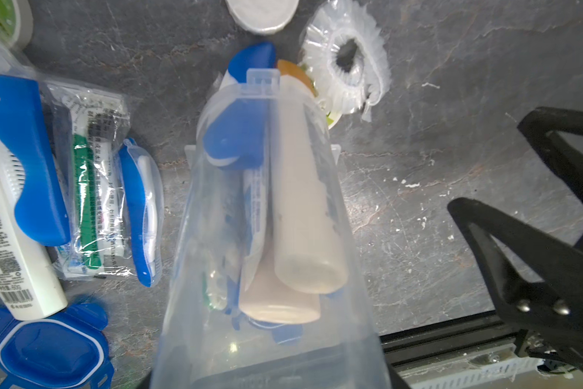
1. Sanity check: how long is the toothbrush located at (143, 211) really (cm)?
10.4 centimetres
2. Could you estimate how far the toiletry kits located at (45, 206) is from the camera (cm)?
15.6 centimetres
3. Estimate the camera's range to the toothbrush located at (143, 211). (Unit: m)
0.178 metres
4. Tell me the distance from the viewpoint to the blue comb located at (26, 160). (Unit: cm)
14.3 centimetres
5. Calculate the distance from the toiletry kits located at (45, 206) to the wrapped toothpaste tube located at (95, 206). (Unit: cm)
2.7 centimetres
